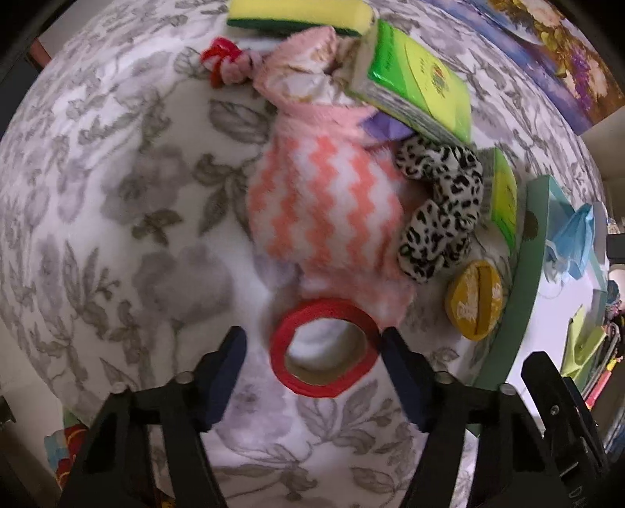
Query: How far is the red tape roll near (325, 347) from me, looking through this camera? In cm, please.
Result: Roughly 12.8cm.
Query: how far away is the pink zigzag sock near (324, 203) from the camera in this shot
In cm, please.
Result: It's 10.4cm away.
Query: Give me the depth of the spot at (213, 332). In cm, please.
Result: It's roughly 12.2cm from the lens.
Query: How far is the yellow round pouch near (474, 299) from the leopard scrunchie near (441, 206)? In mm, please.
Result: I'd say 66mm.
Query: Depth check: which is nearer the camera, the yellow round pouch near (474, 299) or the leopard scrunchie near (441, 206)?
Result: The leopard scrunchie, I think.
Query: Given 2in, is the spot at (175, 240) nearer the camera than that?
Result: No.
